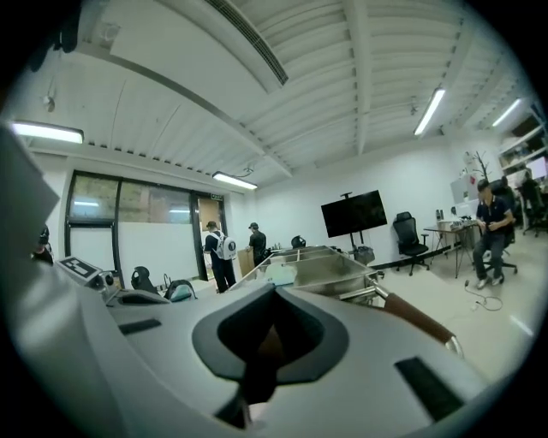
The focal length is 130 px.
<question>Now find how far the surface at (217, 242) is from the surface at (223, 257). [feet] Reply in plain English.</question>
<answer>The distance is about 1.1 feet.</answer>
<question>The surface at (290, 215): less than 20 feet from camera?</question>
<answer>yes</answer>
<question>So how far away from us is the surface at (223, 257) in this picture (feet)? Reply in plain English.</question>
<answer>8.1 feet or so.</answer>
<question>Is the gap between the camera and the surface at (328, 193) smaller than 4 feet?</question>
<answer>no</answer>
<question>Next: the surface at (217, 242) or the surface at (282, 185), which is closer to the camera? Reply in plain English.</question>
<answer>Looks like the surface at (217, 242).</answer>
